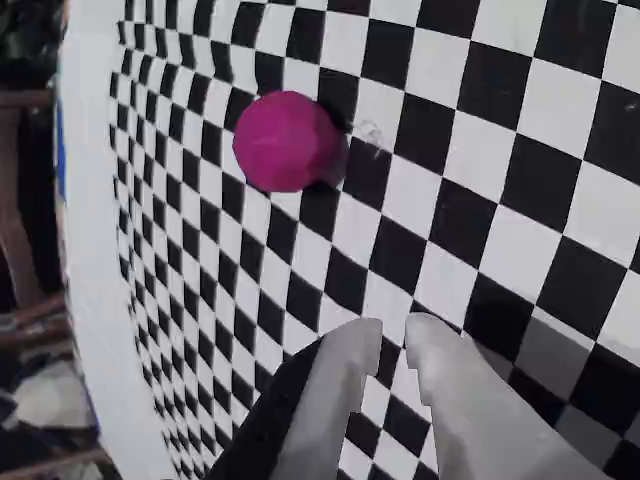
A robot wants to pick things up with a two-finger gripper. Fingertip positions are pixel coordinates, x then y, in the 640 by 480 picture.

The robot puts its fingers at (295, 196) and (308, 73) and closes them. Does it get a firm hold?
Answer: Yes

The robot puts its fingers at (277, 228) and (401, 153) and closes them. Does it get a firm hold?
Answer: No

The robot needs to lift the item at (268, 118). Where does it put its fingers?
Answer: [[303, 60], [316, 221]]

